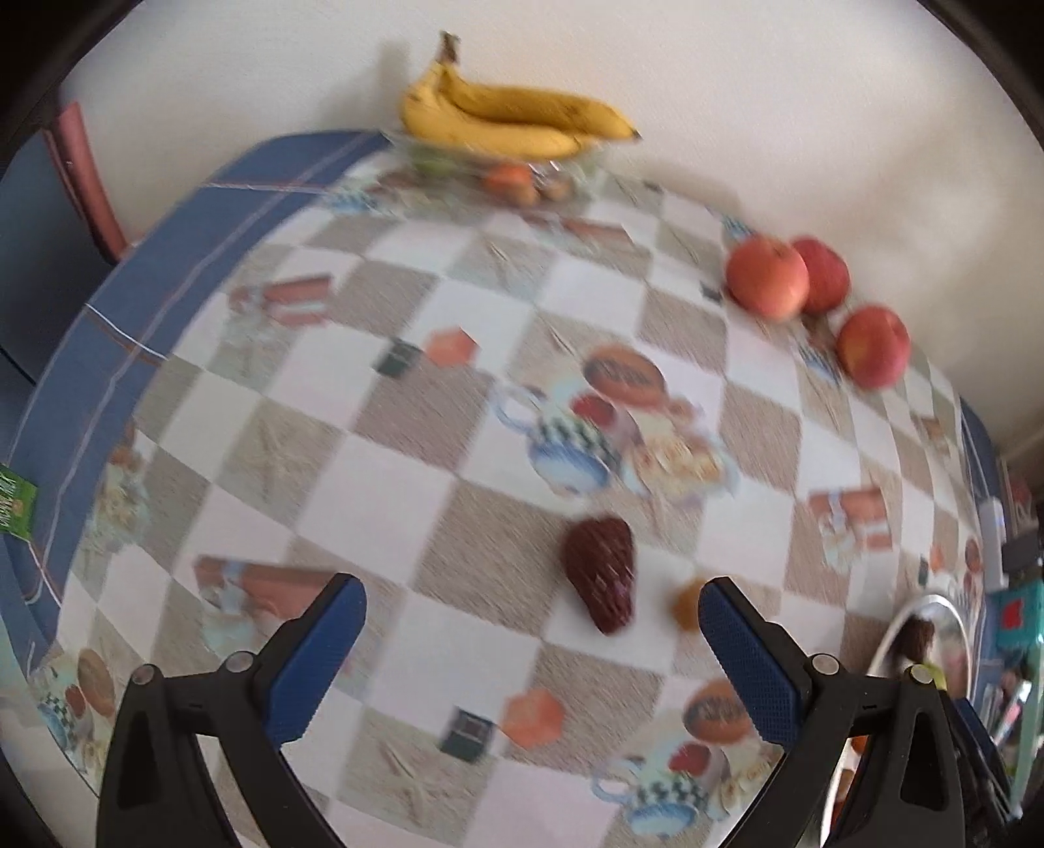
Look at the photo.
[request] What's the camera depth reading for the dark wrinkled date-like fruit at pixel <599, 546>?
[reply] 7 in
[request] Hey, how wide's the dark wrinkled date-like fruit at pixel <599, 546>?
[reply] 1 in
